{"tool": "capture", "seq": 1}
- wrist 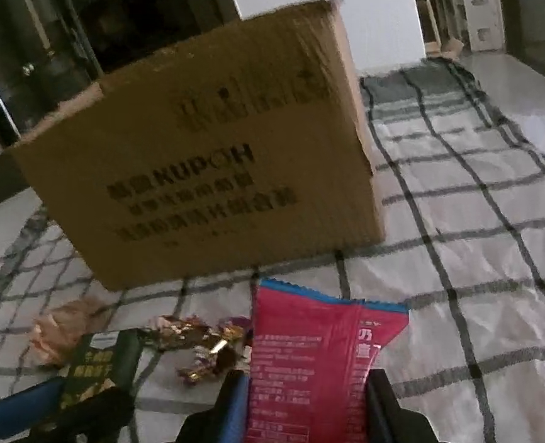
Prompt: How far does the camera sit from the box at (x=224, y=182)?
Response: 22.8 cm

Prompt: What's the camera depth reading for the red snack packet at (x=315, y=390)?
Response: 10.9 cm

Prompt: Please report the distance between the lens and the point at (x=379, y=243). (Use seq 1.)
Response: 24.7 cm

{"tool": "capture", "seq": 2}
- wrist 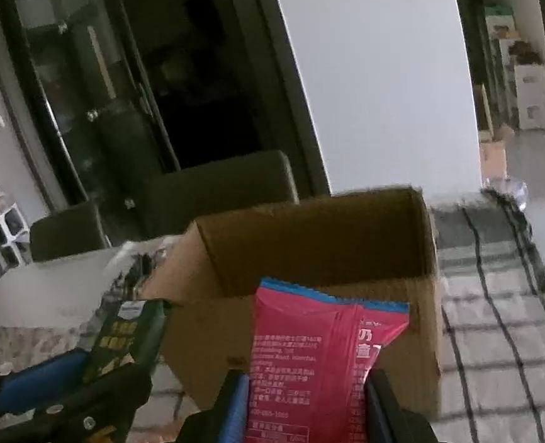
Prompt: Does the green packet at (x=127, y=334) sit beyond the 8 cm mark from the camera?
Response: yes

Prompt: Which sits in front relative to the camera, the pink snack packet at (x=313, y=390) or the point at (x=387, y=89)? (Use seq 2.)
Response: the pink snack packet at (x=313, y=390)

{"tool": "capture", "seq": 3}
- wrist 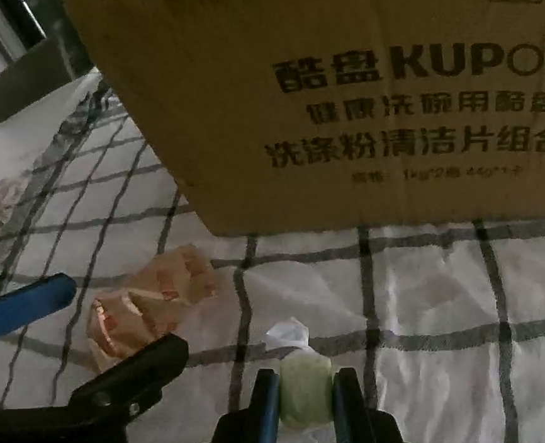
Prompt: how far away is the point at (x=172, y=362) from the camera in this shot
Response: 13.8 cm

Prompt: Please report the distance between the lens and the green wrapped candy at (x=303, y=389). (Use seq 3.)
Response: 11.5 cm

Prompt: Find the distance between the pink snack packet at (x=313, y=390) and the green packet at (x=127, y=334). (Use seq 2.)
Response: 9.3 cm

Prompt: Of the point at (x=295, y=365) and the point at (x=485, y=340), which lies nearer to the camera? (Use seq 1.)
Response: the point at (x=295, y=365)

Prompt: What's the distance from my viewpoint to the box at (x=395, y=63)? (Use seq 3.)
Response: 11.2 cm

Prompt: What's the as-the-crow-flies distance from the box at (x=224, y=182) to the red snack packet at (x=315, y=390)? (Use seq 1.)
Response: 14.6 cm

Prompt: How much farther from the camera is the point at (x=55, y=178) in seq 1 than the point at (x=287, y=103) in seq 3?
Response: 10.1 cm

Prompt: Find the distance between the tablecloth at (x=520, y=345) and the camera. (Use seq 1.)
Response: 15.5 cm

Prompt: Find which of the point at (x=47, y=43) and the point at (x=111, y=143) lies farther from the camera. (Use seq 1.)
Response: the point at (x=47, y=43)

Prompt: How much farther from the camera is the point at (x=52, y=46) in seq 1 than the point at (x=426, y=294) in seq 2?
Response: 122.3 cm

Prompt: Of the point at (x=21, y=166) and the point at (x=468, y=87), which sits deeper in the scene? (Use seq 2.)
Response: the point at (x=21, y=166)

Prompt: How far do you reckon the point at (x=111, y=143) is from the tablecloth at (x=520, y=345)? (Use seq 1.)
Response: 24.9 cm

